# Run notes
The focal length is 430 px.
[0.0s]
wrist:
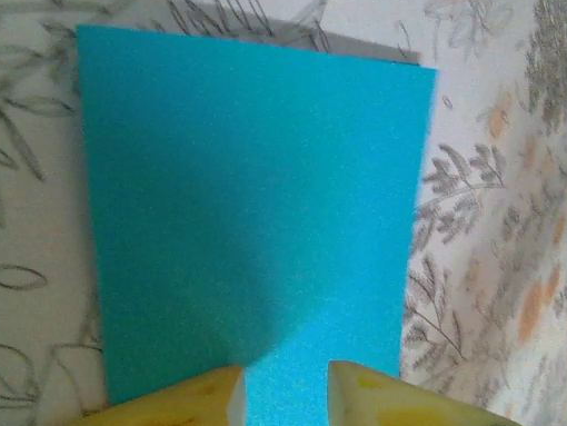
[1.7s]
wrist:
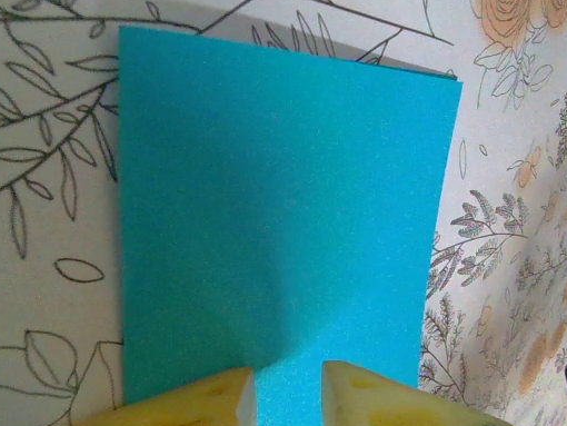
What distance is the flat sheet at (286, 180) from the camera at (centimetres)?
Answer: 9 centimeters or so.
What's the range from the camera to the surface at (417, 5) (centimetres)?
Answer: It's 10 centimeters away.
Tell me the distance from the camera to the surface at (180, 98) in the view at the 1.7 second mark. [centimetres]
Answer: Roughly 7 centimeters.
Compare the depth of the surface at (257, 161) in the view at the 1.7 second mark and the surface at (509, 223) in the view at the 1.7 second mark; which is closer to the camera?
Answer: The closer one is the surface at (257, 161) in the view at the 1.7 second mark.
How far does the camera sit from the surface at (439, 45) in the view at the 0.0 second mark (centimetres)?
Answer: Around 13 centimeters.
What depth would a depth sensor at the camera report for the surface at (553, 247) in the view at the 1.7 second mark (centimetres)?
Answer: I'd say 23 centimeters.
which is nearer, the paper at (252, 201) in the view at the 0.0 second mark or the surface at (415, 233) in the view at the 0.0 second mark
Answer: That's the paper at (252, 201) in the view at the 0.0 second mark.
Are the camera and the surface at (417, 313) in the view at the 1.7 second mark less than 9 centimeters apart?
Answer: No.
